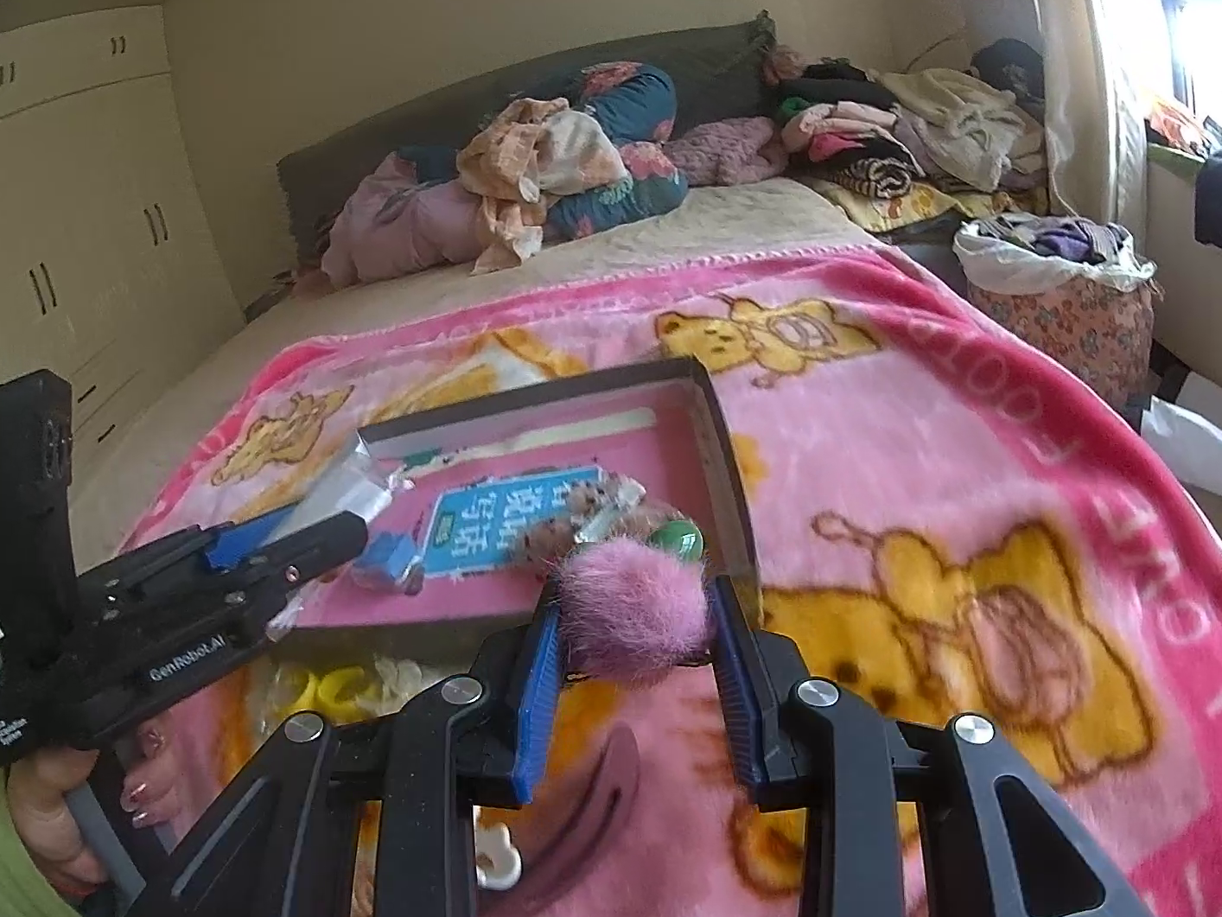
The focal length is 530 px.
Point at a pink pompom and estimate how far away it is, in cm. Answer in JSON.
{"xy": [635, 611], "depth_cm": 10.3}
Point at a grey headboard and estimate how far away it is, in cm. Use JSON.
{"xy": [717, 65], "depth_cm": 153.5}
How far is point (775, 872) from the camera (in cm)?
14.5
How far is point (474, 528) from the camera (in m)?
0.336
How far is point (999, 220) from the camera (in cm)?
112.8
